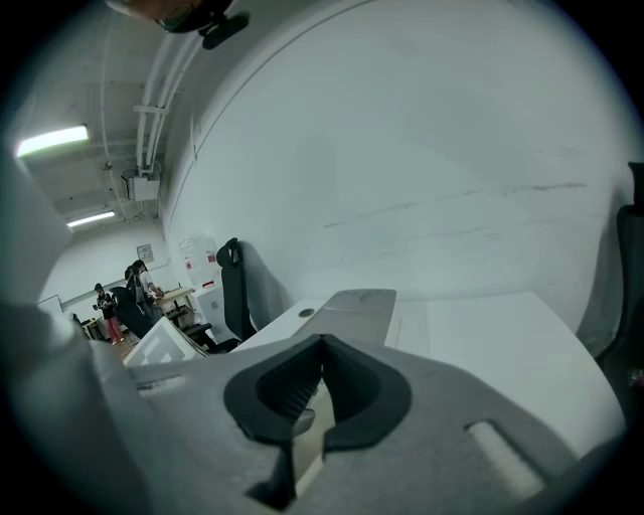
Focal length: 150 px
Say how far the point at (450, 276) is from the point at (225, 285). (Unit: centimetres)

Just about 121.1 centimetres.

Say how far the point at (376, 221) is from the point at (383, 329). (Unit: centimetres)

Just about 33.8 centimetres.

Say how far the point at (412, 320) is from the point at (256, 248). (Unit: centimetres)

Just about 83.1 centimetres.

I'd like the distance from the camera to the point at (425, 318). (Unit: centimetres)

Depth: 36.5 centimetres.

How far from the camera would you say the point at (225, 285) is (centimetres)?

Its depth is about 93.8 centimetres.

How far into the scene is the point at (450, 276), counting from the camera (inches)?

Close to 15.4 inches.

